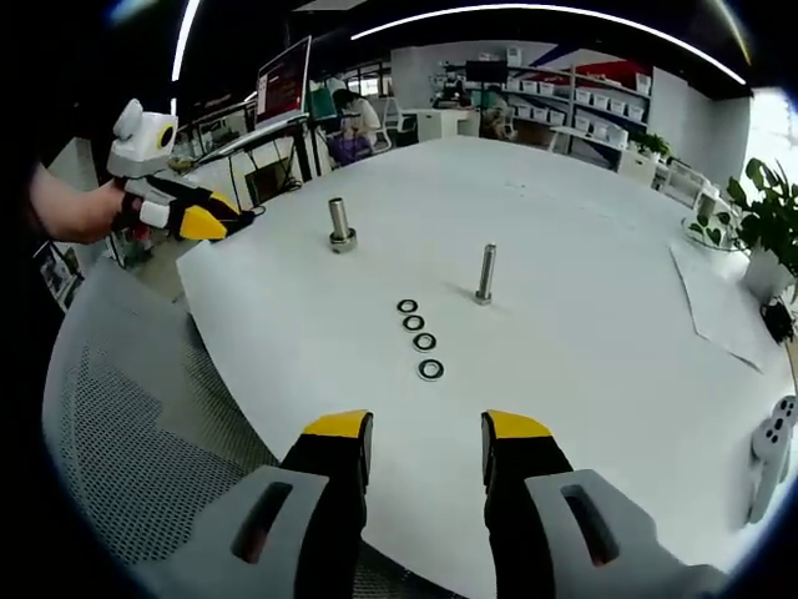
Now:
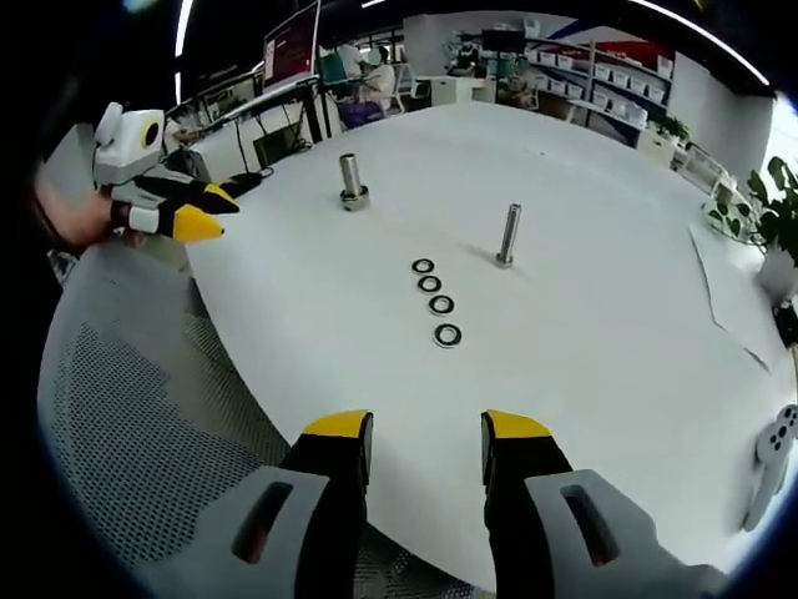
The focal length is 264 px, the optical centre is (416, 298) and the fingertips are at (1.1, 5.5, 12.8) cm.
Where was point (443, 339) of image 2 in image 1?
[427, 373]
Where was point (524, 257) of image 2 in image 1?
[502, 294]
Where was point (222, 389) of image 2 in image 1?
[218, 418]
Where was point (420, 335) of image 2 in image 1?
[404, 369]
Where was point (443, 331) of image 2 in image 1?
[426, 366]
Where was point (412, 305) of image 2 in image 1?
[396, 342]
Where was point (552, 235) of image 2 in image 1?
[530, 269]
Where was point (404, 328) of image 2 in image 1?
[390, 364]
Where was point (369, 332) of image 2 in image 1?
[357, 368]
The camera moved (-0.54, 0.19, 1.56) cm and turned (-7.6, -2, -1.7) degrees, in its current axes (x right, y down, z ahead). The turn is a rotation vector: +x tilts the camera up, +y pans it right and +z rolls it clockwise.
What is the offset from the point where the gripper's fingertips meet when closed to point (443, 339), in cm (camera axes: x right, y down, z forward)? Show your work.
Match in image 1: (427, 373)
Lens distortion: small
With the camera's turn undone = (427, 373) rotated by (7.6, 2, 1.7) degrees = (434, 337)
Shift in x = 434 − 443 = -9 px, too small to triangulate
Estimated depth ≈ 18.4 cm
Right of the camera = (x − centre x) × depth ÷ focal length = (443 − 416) × 18.4 ÷ 264 = 1.9 cm
Down from the camera = (y − centre y) × depth ÷ focal length = (339 − 298) × 18.4 ÷ 264 = 2.9 cm
From the fingertips = (right, down, depth) − fingertips = (1.9, 2.9, 18.4) − (1.1, 5.5, 12.8) = (0.8, -2.6, 5.6) cm
Would the fingertips close on that exact spot? no
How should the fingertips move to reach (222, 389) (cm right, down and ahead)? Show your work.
Match in image 1: (218, 418)
Lens distortion: too large to triangulate
Estimated depth ≈ 16.6 cm
Right of the camera ≈ -16.1 cm
Down from the camera ≈ 7.6 cm
From the fingertips = (right, down, depth) − fingertips = (-16.1, 7.6, 16.6) − (1.1, 5.5, 12.8) = (-17.2, 2.1, 3.8) cm
Would the fingertips close on that exact spot? no
